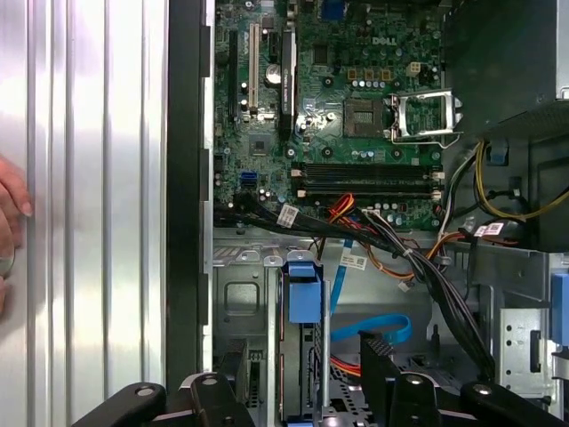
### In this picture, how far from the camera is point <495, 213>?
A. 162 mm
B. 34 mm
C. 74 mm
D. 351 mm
D

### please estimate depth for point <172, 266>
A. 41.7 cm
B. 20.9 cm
B

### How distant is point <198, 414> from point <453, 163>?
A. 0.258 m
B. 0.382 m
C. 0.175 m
B

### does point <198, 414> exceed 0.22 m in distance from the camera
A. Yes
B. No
B

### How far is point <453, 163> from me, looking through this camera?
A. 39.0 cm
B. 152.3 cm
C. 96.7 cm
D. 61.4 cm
A

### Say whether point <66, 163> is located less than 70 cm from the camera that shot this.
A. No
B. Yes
B

